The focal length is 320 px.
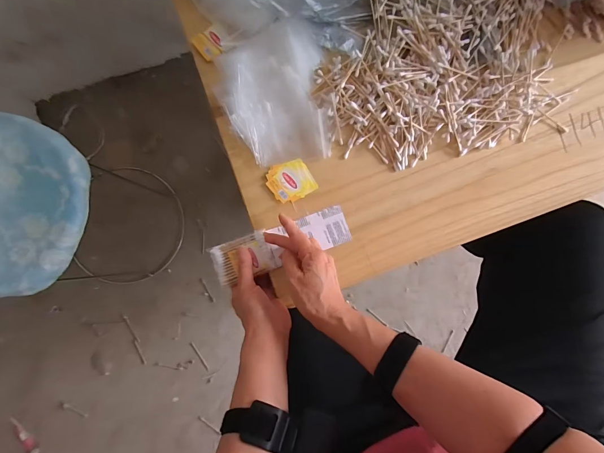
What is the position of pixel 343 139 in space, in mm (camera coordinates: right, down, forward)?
(59, -123, 449)

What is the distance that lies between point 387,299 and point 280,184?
1.974ft

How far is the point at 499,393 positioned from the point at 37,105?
1.180 meters

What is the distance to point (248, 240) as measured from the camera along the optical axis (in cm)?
42.5

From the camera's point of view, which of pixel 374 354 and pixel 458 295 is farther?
pixel 458 295

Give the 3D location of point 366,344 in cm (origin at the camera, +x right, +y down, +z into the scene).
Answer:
(6.6, 11.8, 31.6)

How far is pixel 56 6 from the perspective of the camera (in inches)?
32.15

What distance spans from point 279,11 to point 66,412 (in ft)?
3.623

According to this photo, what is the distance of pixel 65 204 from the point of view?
20.37 inches

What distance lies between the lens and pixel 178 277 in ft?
3.014

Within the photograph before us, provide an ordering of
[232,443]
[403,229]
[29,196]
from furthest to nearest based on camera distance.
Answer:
[29,196] > [403,229] > [232,443]

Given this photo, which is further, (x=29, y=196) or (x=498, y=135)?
(x=29, y=196)

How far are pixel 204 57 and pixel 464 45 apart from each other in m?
0.365

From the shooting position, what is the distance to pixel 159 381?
0.897 m

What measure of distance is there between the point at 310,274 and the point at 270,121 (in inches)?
8.79

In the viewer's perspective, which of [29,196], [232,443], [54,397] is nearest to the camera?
[232,443]

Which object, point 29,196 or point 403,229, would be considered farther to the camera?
point 29,196

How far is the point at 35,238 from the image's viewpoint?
513mm

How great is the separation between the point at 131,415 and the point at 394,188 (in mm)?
968

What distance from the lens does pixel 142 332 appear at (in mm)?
896

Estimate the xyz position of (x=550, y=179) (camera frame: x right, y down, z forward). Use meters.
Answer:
(0.350, -0.065, 0.441)

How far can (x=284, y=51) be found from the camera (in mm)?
429

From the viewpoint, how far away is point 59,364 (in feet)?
2.864
